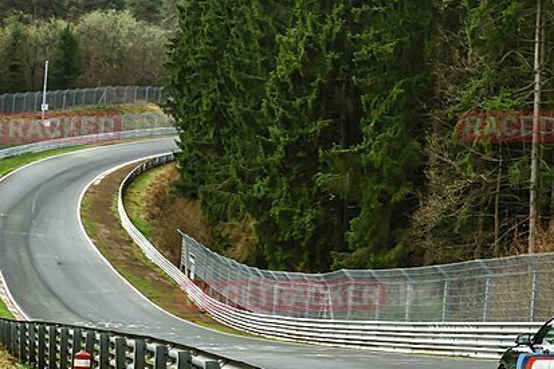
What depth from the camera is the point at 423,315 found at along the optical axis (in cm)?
3444

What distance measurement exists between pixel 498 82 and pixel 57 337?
19.3m

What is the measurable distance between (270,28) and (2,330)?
1265 inches

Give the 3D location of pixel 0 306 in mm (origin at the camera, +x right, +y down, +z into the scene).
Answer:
(-12211, 5392, 50644)

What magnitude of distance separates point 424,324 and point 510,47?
1041cm

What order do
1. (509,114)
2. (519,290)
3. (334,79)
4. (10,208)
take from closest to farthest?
(519,290) → (509,114) → (334,79) → (10,208)

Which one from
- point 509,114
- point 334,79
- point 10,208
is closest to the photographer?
point 509,114

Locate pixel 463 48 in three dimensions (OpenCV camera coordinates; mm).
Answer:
(7351, -5341, 44382)

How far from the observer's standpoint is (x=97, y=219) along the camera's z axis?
73.5 metres

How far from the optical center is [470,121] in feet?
123

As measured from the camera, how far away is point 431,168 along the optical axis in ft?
142

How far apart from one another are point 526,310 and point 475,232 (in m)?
13.5

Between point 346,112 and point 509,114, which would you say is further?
point 346,112

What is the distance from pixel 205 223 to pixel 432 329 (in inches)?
1474

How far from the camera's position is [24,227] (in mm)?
68811

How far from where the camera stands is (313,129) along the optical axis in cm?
5009

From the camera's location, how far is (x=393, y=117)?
4493 centimetres

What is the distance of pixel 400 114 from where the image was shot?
1770 inches

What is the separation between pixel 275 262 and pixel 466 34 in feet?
55.9

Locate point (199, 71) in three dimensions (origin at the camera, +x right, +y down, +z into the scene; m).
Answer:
(-4.92, -7.13, 71.73)

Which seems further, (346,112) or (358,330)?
(346,112)

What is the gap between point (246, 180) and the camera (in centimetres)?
6093

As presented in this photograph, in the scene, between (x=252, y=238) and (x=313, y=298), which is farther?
(x=252, y=238)
